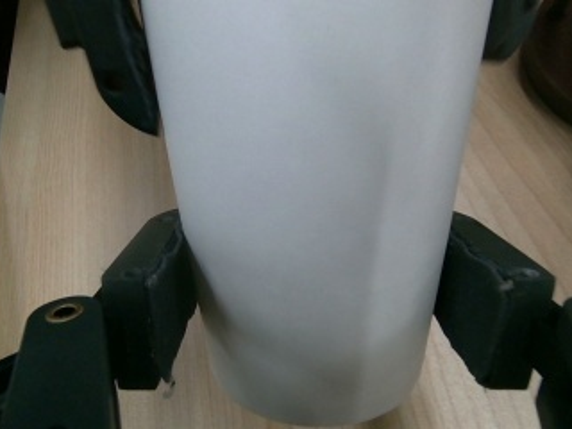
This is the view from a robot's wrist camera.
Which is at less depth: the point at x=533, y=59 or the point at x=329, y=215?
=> the point at x=329, y=215
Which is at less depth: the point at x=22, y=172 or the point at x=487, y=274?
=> the point at x=487, y=274
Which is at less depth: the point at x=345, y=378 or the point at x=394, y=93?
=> the point at x=394, y=93
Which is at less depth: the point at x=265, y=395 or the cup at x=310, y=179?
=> the cup at x=310, y=179
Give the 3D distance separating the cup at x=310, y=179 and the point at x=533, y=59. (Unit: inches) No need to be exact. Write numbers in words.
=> seven inches
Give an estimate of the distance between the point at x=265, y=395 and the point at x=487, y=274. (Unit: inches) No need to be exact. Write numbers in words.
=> two inches
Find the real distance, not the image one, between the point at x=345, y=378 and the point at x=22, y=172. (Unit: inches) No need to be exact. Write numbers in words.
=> eight inches
